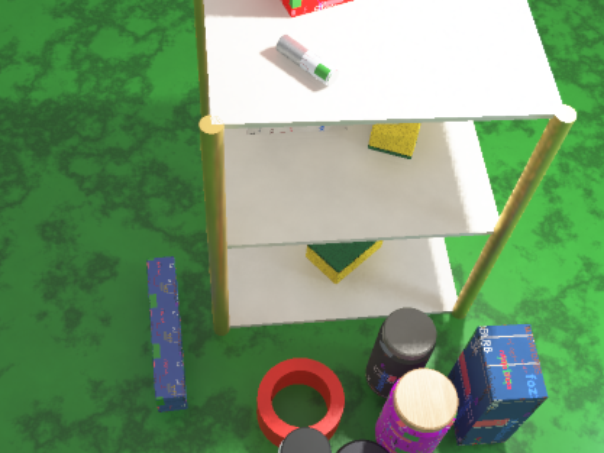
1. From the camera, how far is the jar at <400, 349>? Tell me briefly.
Its depth is about 92.1cm.
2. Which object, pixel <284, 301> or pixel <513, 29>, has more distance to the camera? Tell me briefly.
The farther one is pixel <284, 301>.
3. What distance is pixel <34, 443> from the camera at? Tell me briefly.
I'd say 97.8cm.
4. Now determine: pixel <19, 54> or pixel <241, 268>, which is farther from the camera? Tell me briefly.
It's pixel <19, 54>.
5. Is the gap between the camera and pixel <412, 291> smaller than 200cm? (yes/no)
yes
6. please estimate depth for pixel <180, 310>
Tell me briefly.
Approximately 109.1cm.
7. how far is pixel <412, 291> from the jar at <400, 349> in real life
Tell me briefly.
I'd say 21.4cm.
